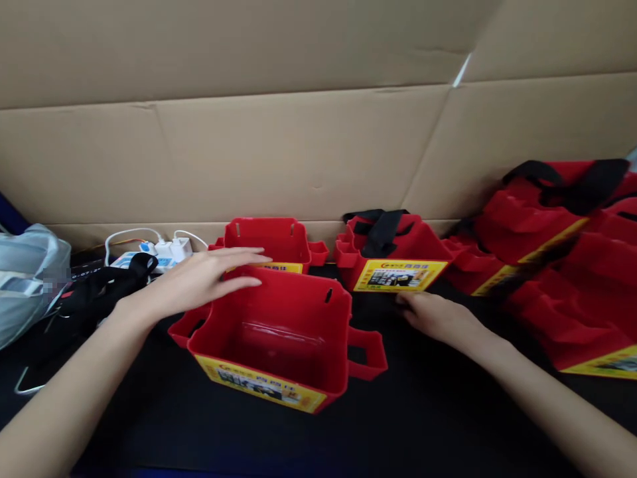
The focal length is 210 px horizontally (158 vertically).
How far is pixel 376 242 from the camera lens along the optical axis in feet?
1.412

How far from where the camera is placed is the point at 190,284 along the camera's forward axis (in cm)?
17.4

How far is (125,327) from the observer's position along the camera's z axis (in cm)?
14.6

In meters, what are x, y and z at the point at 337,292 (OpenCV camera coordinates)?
(0.019, 0.080, 0.258)

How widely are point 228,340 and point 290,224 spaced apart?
0.271m

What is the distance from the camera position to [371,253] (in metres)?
0.417

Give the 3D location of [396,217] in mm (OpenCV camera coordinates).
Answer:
(134, -51, 436)

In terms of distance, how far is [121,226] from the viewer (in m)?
0.370

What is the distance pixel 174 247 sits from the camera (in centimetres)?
38.7

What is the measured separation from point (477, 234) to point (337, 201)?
0.824 feet

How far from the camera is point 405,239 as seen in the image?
0.493m

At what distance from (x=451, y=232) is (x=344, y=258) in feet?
0.802

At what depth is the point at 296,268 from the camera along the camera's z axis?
350mm

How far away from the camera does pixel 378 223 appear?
42.9 cm

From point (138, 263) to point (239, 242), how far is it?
0.214m

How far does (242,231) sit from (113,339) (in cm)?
28.2

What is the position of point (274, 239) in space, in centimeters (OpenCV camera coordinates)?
(-8.7, 0.2, 41.3)
